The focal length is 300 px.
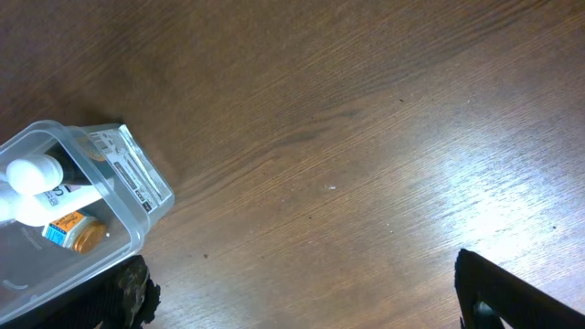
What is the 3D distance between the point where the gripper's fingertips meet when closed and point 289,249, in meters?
0.270

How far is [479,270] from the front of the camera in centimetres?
7.7

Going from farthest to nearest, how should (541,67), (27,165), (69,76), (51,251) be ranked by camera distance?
(51,251) → (69,76) → (541,67) → (27,165)

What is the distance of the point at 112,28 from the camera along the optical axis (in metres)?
0.305

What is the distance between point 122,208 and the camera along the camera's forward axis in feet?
0.818

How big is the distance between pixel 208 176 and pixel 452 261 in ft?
0.981

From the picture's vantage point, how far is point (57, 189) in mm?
262

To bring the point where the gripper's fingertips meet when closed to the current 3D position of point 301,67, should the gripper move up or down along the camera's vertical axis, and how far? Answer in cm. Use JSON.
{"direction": "up", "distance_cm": 13.3}

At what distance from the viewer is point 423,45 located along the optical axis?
287mm

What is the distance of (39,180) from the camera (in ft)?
0.746

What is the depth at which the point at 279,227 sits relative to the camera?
13.75 inches

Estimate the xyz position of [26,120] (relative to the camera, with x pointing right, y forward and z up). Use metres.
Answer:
(-0.304, 0.339, 0.050)

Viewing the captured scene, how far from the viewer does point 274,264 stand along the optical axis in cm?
36.3

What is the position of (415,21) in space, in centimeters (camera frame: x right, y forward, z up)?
(12.1, 28.3, 13.6)

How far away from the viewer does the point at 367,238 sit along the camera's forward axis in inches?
13.57

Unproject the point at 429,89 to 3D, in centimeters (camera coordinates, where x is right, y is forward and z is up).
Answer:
(14.0, 29.7, 7.5)

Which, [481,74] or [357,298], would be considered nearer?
[481,74]

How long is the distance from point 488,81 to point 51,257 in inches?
21.86

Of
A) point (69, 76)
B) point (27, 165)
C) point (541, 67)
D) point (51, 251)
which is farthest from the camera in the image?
point (51, 251)

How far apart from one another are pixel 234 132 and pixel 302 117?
75 mm

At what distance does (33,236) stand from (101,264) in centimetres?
18.9

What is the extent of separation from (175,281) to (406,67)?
1.222 feet

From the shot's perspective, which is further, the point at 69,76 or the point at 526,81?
the point at 69,76

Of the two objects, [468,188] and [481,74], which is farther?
[468,188]

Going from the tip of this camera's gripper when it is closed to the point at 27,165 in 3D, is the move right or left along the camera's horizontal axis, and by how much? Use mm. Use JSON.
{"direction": "left", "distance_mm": 199}

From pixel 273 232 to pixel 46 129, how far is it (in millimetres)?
238

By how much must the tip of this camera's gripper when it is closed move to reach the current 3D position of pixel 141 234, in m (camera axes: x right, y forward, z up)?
(-0.128, 0.160, -0.027)
